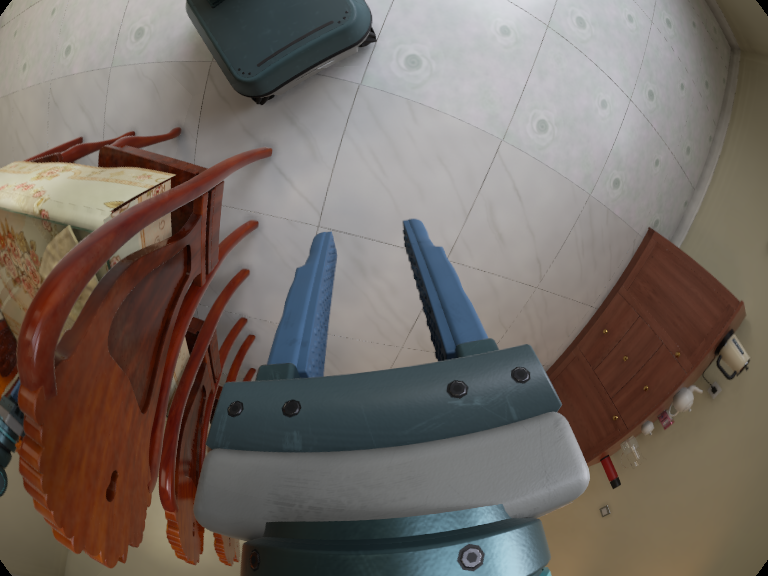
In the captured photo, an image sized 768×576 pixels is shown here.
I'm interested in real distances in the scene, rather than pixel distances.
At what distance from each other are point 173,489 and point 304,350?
29.26 inches

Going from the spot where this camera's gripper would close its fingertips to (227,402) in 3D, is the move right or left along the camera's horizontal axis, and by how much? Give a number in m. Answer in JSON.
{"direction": "left", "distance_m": 0.030}

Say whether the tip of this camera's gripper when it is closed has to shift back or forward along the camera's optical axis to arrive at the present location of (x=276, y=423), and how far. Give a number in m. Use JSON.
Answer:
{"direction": "back", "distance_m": 0.111}

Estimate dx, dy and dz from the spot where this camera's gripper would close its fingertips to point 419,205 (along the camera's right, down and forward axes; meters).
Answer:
(0.155, -0.311, 0.967)

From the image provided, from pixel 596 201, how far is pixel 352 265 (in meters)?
1.308

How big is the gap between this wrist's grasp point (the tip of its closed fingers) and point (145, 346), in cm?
49.7

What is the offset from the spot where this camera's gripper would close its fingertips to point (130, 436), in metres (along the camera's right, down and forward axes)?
(-0.378, 0.256, 0.100)

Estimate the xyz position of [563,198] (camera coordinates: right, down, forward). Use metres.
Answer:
(0.868, -0.433, 1.135)

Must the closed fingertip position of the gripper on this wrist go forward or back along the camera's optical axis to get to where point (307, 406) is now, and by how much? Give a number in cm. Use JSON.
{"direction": "back", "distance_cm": 10.8}

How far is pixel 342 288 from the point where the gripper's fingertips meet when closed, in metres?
1.193

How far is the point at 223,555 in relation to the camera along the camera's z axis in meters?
0.592

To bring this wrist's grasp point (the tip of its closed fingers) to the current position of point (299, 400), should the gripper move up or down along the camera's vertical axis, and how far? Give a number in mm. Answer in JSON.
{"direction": "down", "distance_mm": 55}

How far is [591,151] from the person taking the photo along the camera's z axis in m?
0.991

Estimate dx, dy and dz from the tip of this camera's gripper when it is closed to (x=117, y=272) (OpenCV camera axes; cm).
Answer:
(-35.7, 0.8, 10.2)

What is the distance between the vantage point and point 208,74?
718 millimetres

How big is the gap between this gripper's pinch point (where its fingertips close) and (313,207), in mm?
1020

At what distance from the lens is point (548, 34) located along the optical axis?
2.253 feet

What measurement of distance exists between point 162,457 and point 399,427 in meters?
0.782

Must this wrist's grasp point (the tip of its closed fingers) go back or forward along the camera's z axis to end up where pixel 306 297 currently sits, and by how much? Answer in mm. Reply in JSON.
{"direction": "back", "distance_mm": 57}

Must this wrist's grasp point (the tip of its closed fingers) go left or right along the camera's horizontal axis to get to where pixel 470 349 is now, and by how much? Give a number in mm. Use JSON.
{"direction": "right", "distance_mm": 33}
